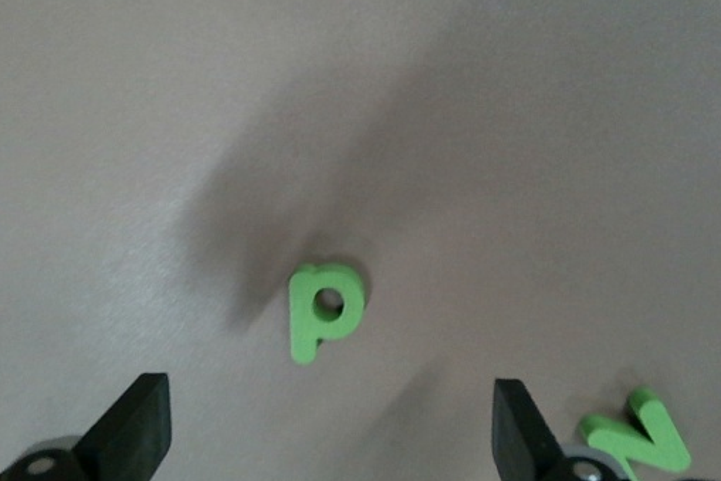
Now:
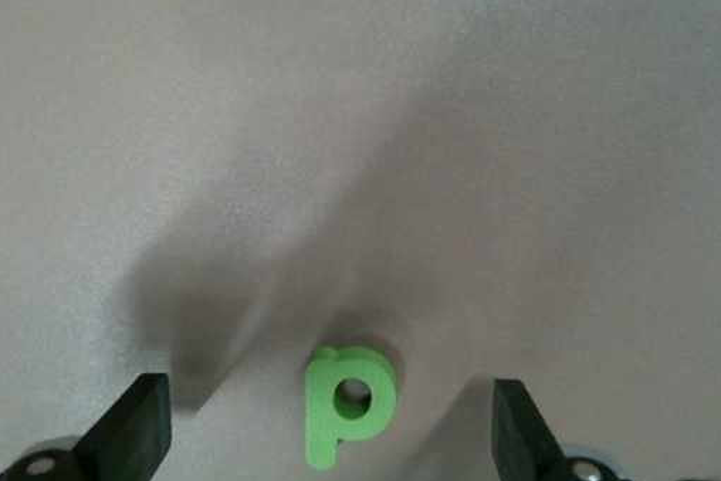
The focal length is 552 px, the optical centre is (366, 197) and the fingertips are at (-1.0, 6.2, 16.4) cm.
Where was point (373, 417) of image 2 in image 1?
[346, 320]
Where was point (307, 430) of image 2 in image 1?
[291, 331]
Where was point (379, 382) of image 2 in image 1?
[350, 290]
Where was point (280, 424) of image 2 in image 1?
[270, 330]
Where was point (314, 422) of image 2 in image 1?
[297, 324]
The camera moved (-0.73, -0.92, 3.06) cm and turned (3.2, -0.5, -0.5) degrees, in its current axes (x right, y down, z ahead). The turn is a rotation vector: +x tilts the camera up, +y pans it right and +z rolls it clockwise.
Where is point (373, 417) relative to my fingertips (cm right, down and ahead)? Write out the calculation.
Match in image 1: (346, 320)
Lens distortion: small
Corrected for the turn = (346, 320) rotated by (-3.2, 0.5, 0.5) degrees = (349, 353)
Shift in y = 353 - 417 = -64 px
Pixels from centre = 353 - 197 = 156 px
Depth = (focal length · move down - pixels from centre · move ahead) / shift = (552 · (-0.92) - 156 · 3.06) / (-64) = (-507.84 - 477.36) / (-64) = -985.2 / (-64) = 15.4 cm
Right of the camera = (x - centre x) · depth / focal length = (373 - 366) · 15.4 / 552 = 0.2 cm
Down from the camera = (y - centre y) · depth / focal length = (417 - 197) · 15.4 / 552 = 6.1 cm
From the fingertips = (right, down, depth) - fingertips = (0.2, 6.1, 15.4) - (-1.0, 6.2, 16.4) = (1.2, -0.1, -1.0) cm
Between the fingers? yes
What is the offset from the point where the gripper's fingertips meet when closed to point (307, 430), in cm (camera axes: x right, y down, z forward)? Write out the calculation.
Match in image 1: (291, 331)
Lens distortion: small
Corrected for the turn = (291, 331) rotated by (-3.2, 0.5, 0.5) degrees = (293, 363)
Shift in y = 363 - 430 = -67 px
Pixels from centre = 363 - 197 = 166 px
Depth = (focal length · move down - pixels from centre · move ahead) / shift = (552 · (-0.92) - 166 · 3.06) / (-67) = (-507.84 - 507.96) / (-67) = -1015.8 / (-67) = 15.2 cm
Right of the camera = (x - centre x) · depth / focal length = (307 - 366) · 15.2 / 552 = -1.6 cm
Down from the camera = (y - centre y) · depth / focal length = (430 - 197) · 15.2 / 552 = 6.4 cm
From the fingertips = (right, down, depth) - fingertips = (-1.6, 6.4, 15.2) - (-1.0, 6.2, 16.4) = (-0.6, 0.2, -1.2) cm
Between the fingers? yes
